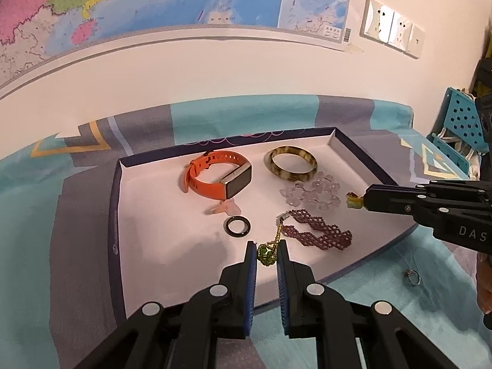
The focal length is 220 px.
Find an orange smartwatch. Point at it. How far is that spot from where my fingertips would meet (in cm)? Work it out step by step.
Where the fingertips would meet: at (264, 248), depth ≈ 13.1 cm
Orange smartwatch: at (234, 182), depth ≈ 21.3 cm
Forward = object depth − fingertip depth = 21.3 − 13.1 = 8.2 cm
Right of the fingertips ≈ -2.9 cm
Down from the fingertips ≈ -4.4 cm
Straight-line distance = √(forward² + right² + down²) = √(8.2² + (-2.9)² + (-4.4)²) = 9.7 cm
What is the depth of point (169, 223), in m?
0.189
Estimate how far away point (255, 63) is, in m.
0.294
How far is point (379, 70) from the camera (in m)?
0.395
